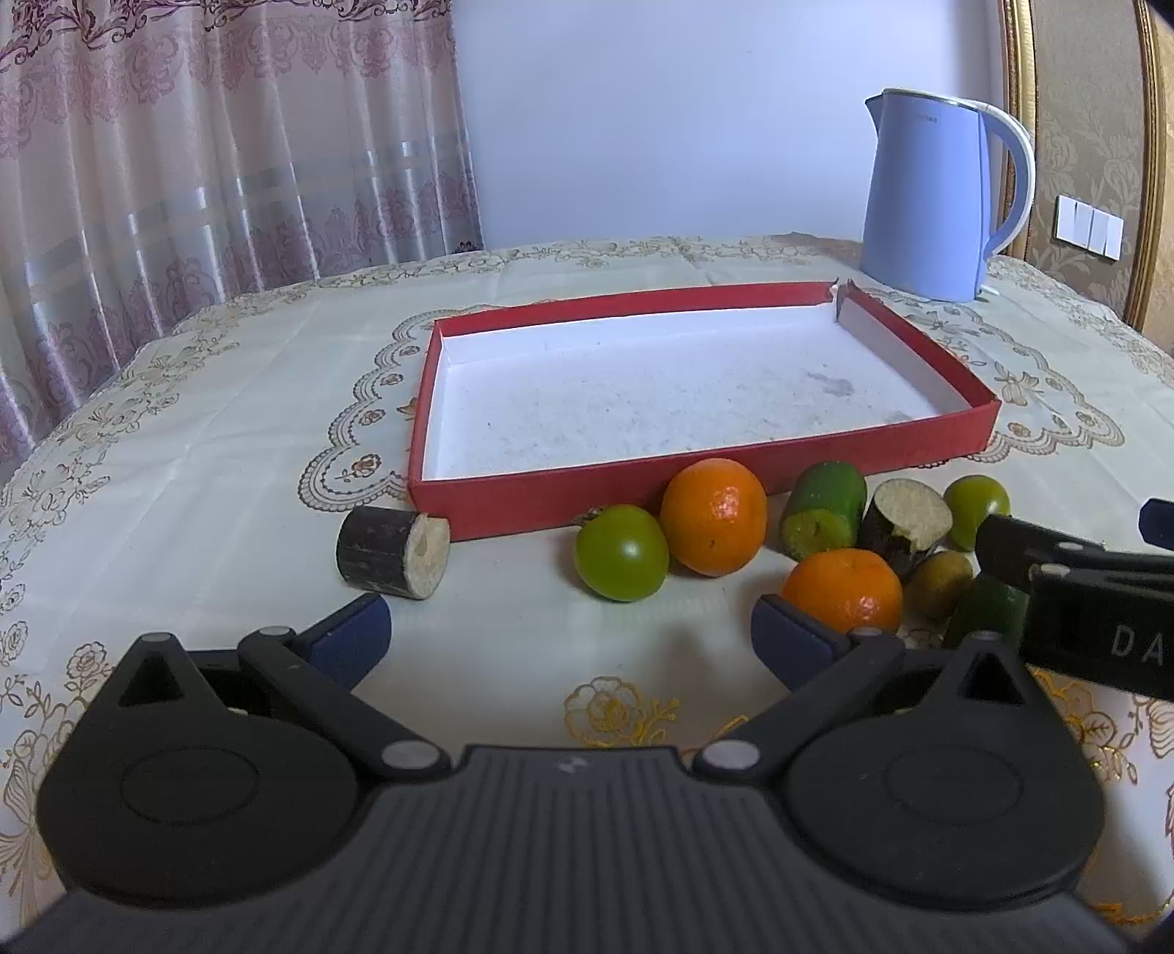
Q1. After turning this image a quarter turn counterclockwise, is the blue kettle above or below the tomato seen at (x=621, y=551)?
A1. above

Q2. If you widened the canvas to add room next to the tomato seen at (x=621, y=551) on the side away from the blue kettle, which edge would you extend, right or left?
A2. left

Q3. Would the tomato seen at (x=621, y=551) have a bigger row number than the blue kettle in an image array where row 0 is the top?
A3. yes

